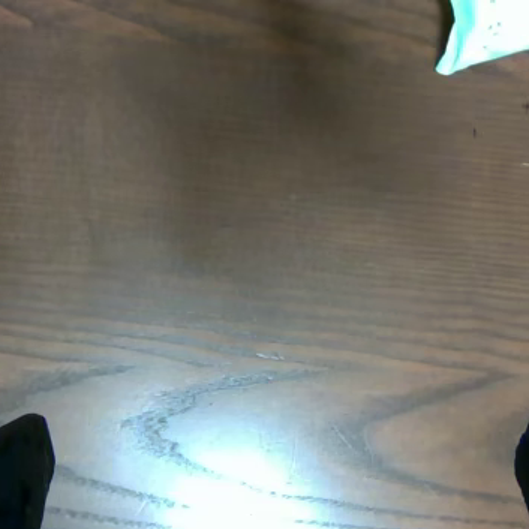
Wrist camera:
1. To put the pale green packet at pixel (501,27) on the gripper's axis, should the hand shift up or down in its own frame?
Up
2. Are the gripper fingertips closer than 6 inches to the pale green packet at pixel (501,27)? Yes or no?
No
